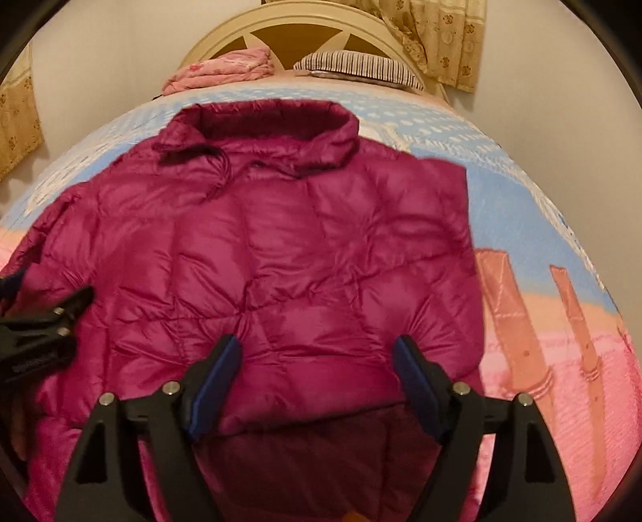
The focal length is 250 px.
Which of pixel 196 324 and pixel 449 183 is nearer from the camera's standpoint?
pixel 196 324

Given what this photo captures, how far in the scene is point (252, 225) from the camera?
0.15 meters

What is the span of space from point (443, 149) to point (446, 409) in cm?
42.3

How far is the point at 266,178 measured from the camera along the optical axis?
0.687 ft

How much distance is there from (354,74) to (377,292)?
1.25 meters

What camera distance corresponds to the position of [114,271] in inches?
4.77

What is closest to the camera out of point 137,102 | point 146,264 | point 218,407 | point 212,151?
point 218,407

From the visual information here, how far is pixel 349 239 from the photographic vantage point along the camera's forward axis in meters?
0.14

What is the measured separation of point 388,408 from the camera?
9.6 centimetres

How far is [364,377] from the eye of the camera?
0.10 meters

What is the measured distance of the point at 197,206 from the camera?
160mm

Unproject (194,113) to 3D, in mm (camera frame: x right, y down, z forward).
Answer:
(-154, -209, 241)

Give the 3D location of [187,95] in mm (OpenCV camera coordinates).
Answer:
(-515, -731, 708)

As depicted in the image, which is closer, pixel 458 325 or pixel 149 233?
pixel 458 325

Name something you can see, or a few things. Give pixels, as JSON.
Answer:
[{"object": "bed", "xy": [534, 225]}]

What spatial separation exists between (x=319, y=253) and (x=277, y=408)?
8.3 cm

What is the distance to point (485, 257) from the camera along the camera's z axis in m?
0.18

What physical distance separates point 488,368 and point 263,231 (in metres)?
0.17
